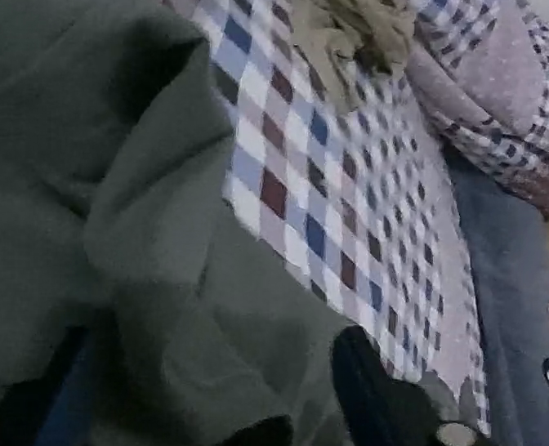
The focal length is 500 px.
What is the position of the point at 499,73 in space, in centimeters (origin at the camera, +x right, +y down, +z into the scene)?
(42.0, -26.8, 83.0)

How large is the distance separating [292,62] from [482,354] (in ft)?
2.435

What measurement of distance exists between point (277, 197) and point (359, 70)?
321 mm

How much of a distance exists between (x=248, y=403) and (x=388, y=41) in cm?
46.8

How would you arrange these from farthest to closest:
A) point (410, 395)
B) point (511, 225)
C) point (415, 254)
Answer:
point (511, 225)
point (415, 254)
point (410, 395)

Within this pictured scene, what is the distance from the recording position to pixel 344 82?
466 mm

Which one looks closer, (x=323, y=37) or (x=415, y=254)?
(x=323, y=37)

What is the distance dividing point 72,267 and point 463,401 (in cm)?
72.1

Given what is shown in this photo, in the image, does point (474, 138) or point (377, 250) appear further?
point (474, 138)

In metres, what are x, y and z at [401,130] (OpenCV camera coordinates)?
(0.183, -0.130, 0.695)

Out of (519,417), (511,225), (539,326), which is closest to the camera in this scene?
(519,417)

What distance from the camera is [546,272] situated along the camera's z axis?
3.446 feet

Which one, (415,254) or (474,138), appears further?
(474,138)

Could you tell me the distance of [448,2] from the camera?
27.15 inches

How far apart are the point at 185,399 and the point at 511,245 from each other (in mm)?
1075

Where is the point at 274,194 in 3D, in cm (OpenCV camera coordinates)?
(0.0, -1.7, 29.6)

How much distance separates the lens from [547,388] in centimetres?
82.0

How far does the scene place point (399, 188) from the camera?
580 millimetres

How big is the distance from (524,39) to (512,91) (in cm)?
11.7

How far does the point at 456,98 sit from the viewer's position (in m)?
0.855

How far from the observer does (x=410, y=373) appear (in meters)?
0.471

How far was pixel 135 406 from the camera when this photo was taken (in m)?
0.129

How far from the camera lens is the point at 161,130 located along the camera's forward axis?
4.94 inches
